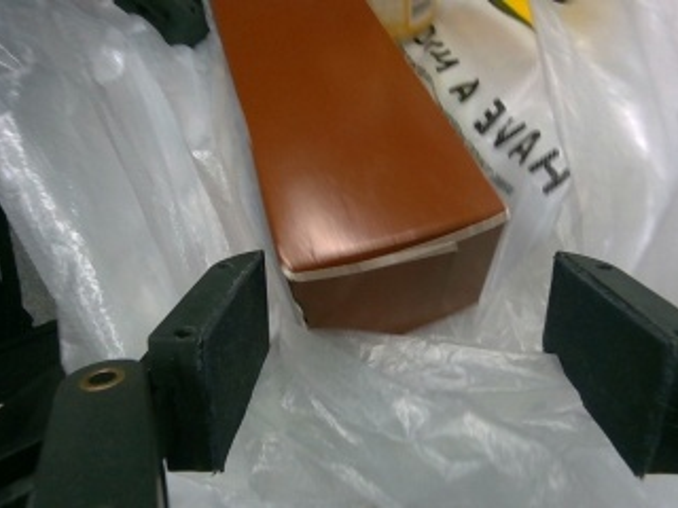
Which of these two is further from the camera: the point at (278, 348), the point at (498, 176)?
point at (498, 176)
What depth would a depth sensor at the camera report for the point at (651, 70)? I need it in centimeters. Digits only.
18.9
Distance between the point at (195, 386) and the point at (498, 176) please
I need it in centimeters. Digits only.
13.5
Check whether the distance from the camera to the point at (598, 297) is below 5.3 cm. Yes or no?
No
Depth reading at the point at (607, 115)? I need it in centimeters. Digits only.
18.2
